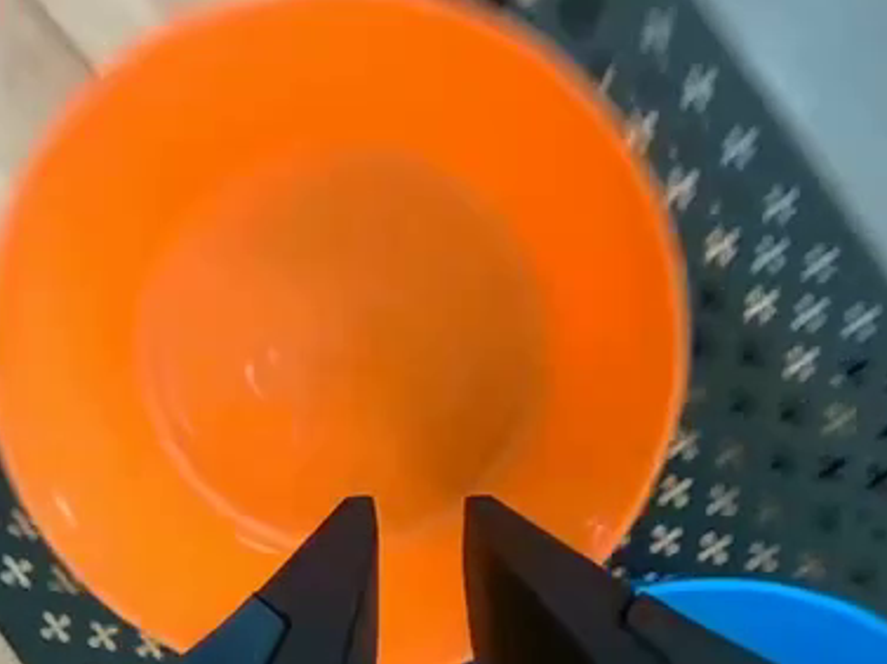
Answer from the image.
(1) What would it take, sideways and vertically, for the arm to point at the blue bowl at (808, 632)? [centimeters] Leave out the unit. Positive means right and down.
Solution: (+6.4, +2.3)
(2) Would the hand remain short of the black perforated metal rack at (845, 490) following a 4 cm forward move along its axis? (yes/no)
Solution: Yes
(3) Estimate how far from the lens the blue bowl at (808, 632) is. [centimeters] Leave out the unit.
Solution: 12.7
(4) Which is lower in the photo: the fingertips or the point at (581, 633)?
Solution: The point at (581, 633)
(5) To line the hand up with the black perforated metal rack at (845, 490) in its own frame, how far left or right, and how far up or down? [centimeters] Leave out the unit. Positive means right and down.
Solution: (+9.8, +2.1)
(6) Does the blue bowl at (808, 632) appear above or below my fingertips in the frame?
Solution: Below
